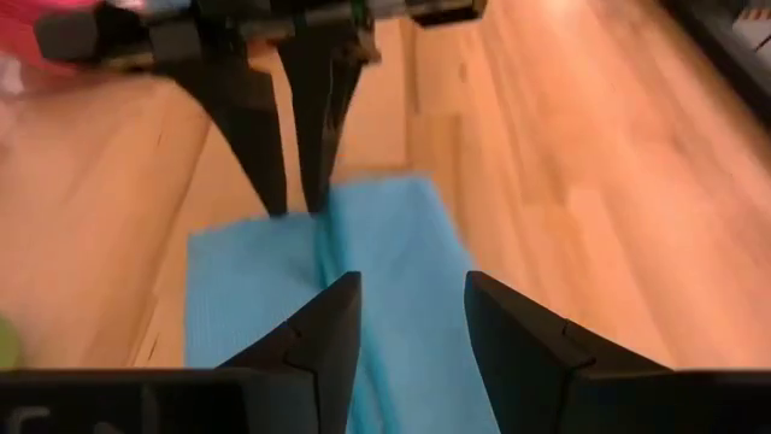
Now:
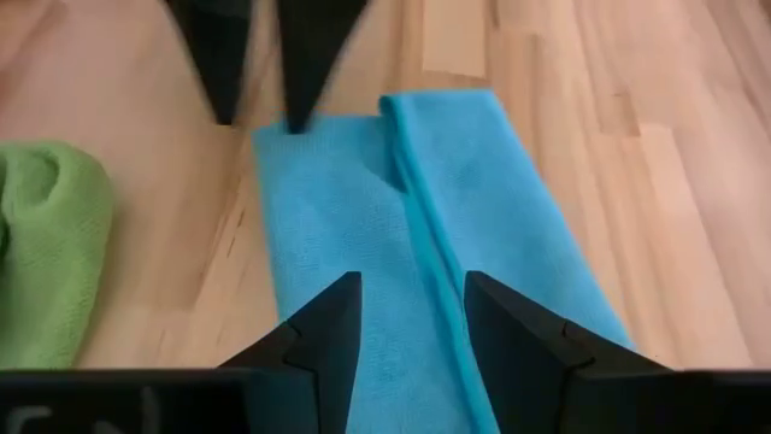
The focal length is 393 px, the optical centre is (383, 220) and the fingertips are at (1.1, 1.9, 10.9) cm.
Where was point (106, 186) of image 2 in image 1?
[12, 337]
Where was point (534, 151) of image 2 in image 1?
[458, 228]
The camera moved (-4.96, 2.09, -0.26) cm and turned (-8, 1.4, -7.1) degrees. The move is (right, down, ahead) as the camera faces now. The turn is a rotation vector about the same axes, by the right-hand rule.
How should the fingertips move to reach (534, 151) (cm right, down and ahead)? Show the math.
Same point in image 1: (458, 228)
Lens distortion: small
With the camera's turn undone = (458, 228) rotated by (8, -1.4, 7.1) degrees = (450, 182)
Shift in x = 450 − 534 = -84 px
Pixels from centre = 450 − 383 = 67 px
Depth = (focal length × move right − pixels from centre × move ahead) / shift = (393 × (-4.96) − 67 × (-0.26)) / (-84) = (-1949.28 − (-17.42)) / (-84) = -1931.86 / (-84) = 23.0 cm
Right of the camera = (x − centre x) × depth / focal length = (534 − 383) × 23.0 / 393 = 8.8 cm
Down from the camera = (y − centre y) × depth / focal length = (151 − 220) × 23.0 / 393 = -4.0 cm
Offset = (right, down, depth) − fingertips = (8.8, -4.0, 23.0) − (1.1, 1.9, 10.9) = (7.7, -5.9, 12.1) cm
Is that point where the fingertips would close? no
